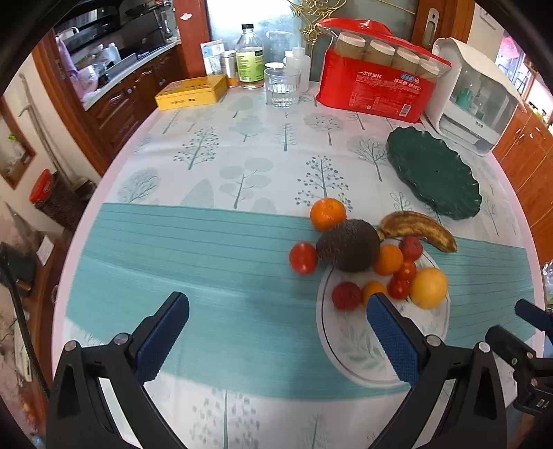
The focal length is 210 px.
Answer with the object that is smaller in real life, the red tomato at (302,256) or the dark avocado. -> The red tomato
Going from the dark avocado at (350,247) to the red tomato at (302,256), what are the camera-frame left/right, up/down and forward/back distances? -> 47 mm left, 11 mm down, 22 mm forward
